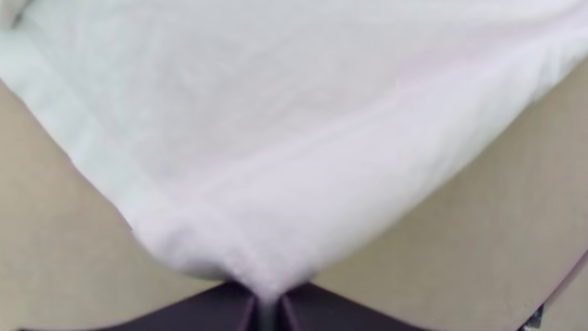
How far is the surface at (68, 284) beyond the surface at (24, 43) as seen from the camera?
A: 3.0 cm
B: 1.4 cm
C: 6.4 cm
A
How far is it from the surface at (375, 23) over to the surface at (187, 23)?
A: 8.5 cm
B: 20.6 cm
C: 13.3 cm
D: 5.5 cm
A
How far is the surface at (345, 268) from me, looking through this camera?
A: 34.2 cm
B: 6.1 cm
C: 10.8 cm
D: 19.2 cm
D
